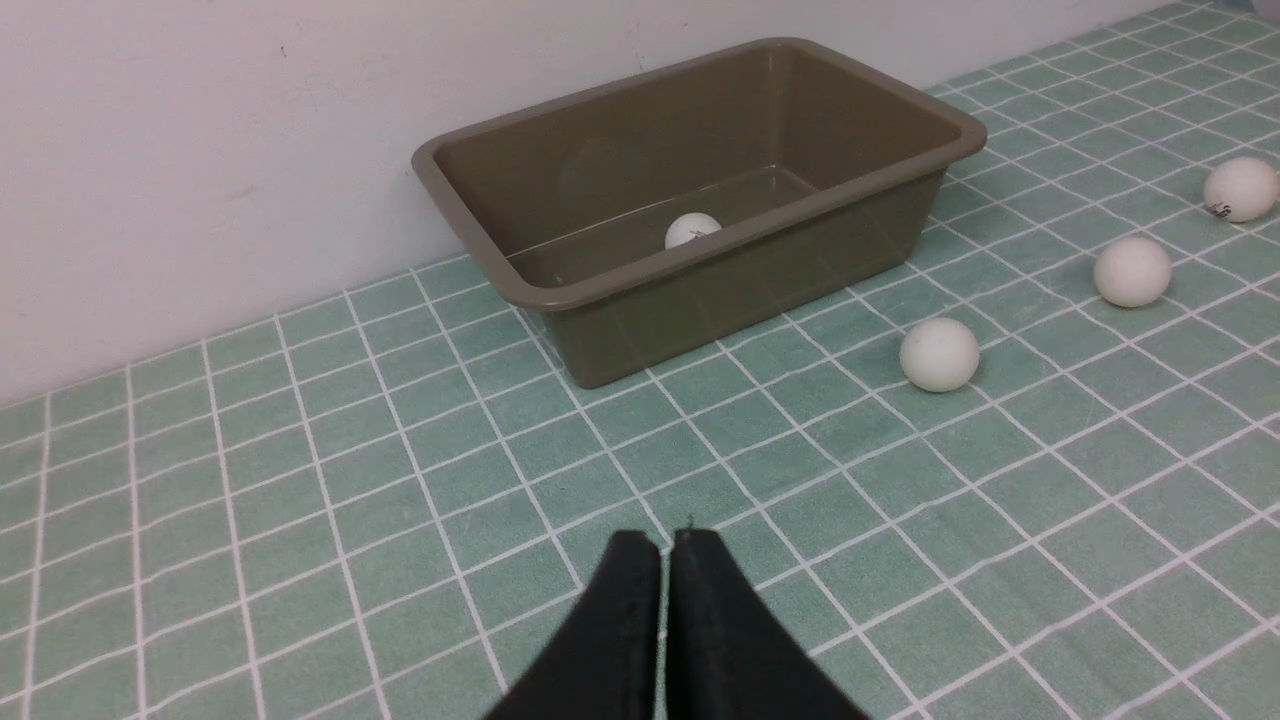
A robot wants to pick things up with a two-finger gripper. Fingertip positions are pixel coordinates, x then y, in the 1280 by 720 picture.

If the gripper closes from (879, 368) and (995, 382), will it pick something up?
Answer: Yes

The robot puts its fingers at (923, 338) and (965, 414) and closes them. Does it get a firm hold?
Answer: Yes

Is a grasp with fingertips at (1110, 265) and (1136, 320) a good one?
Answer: Yes

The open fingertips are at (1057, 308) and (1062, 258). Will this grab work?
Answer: No

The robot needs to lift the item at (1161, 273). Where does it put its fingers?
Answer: [[1071, 280], [1186, 302]]

